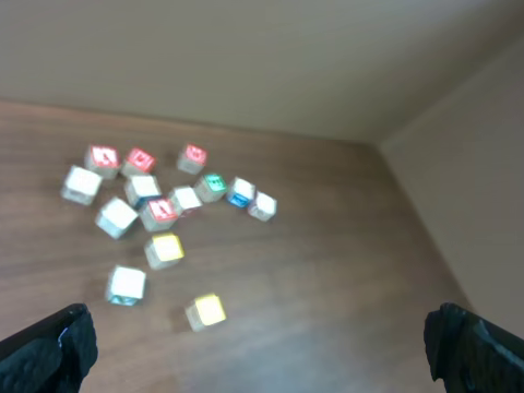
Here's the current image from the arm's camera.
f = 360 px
1. Measuring distance in pixels from the image's bottom edge, which of the bee cube at (205, 314) or the red marking at (140, 158) is farther?
The red marking.
2. Imagine wiping the image blank with a sideways stroke beginning at the right border. Does the red marking at (140, 158) vanish ahead of the centre point?
No.
